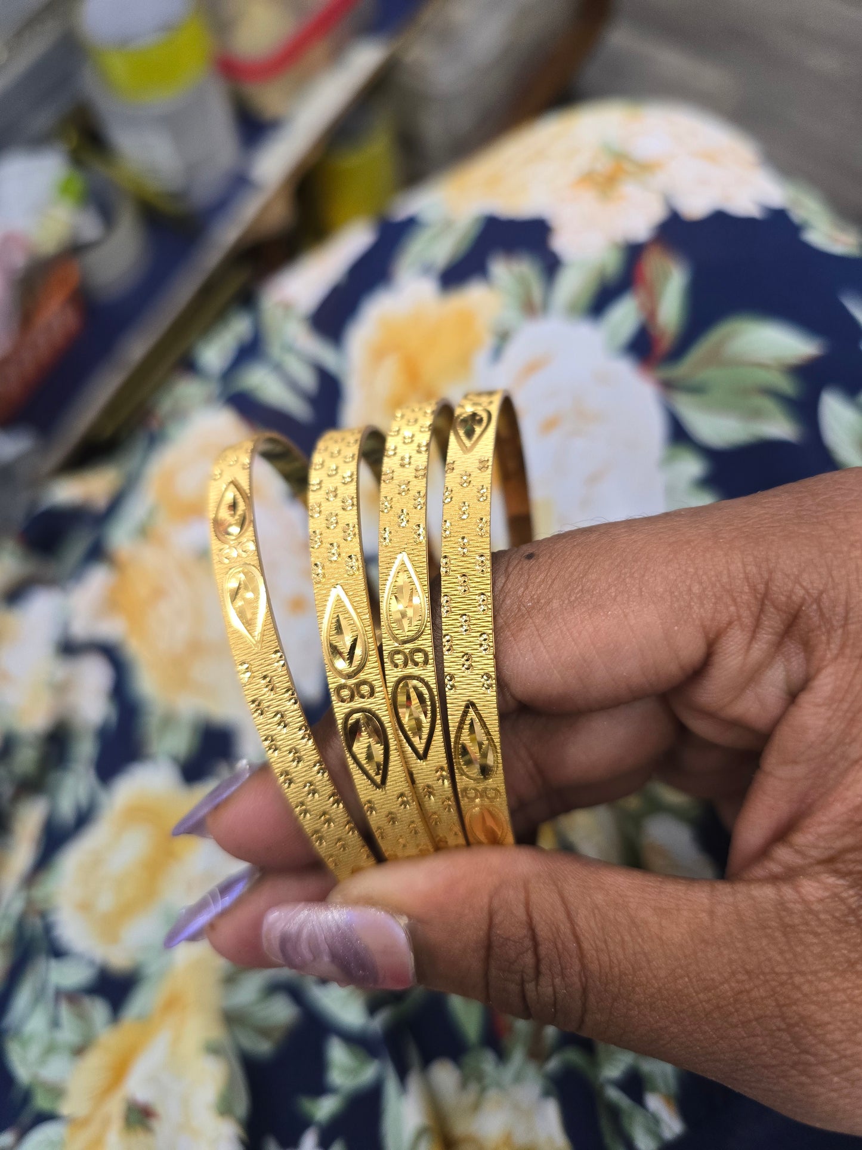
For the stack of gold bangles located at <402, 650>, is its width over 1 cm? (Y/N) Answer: Y
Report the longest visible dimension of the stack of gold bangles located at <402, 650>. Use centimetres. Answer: Roughly 6.0 cm
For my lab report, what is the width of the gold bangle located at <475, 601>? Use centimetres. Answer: Roughly 0.7 cm
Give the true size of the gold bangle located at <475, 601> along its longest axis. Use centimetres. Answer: Roughly 5.9 cm
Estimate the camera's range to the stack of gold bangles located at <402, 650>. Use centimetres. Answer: Roughly 15.7 cm
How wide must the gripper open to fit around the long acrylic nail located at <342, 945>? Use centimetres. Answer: Roughly 1.0 cm
